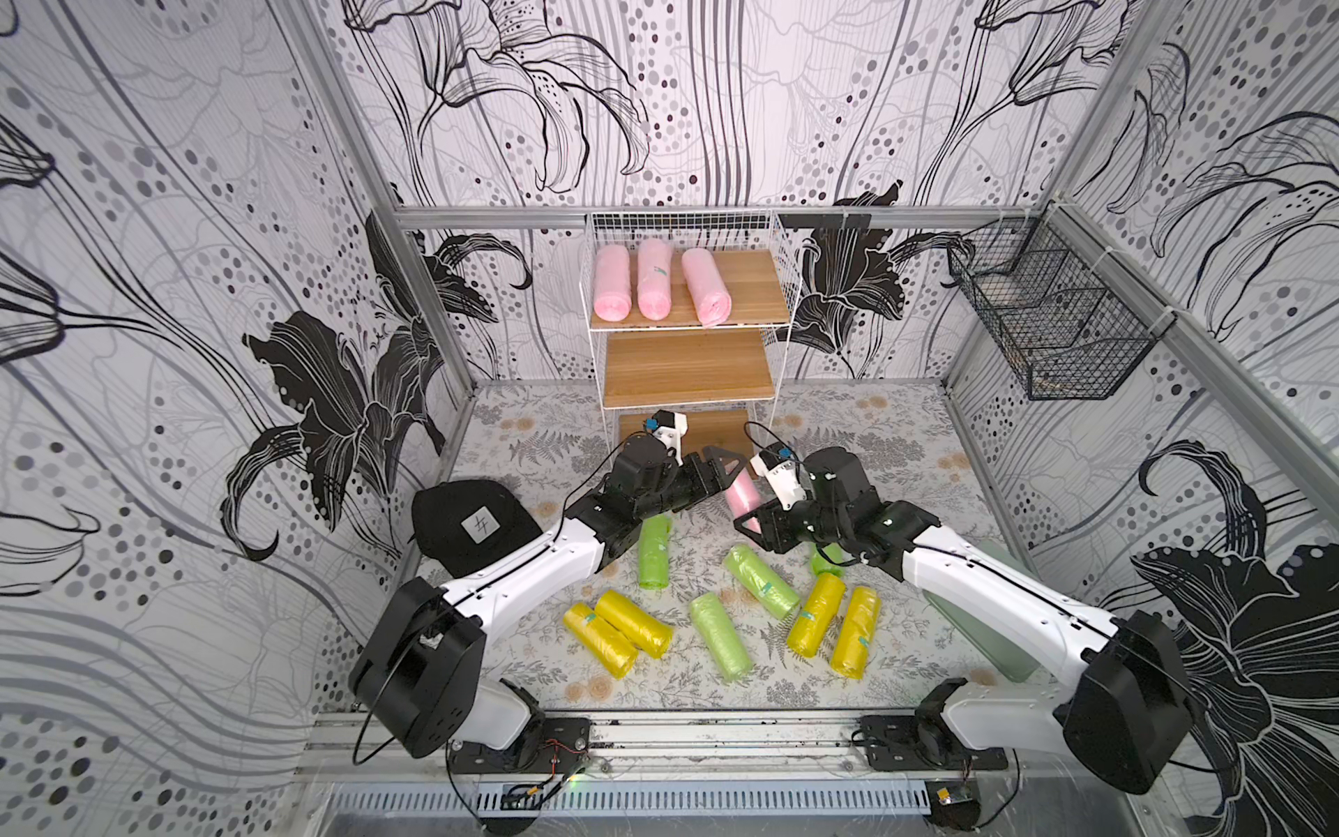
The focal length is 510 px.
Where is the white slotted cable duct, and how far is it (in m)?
(625, 797), 0.716 m
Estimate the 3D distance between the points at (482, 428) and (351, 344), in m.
0.349
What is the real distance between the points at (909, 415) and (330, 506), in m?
1.149
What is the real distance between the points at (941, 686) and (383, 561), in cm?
95.7
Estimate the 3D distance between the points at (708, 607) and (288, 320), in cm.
75.6
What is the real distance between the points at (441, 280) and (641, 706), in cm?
90.0
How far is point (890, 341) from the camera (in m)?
1.196
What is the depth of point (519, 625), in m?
0.874
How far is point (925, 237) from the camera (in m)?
0.998
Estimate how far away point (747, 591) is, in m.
0.893
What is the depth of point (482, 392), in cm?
122.8
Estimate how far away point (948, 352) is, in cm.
121.8
